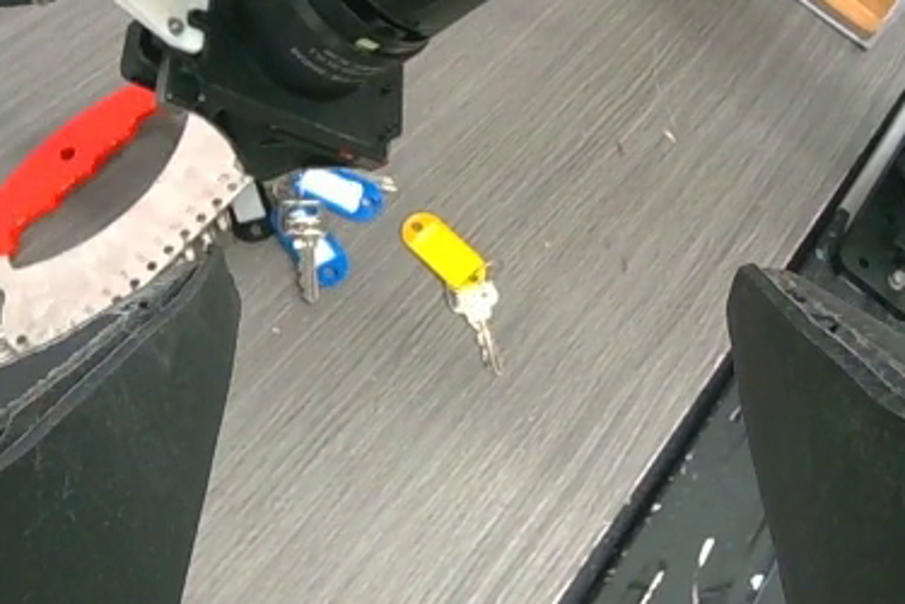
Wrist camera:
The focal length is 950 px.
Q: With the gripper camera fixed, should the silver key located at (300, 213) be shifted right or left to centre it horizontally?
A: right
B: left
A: A
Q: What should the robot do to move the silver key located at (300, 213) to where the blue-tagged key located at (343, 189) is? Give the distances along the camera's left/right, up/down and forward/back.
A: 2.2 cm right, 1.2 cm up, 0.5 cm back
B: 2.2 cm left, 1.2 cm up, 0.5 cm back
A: A
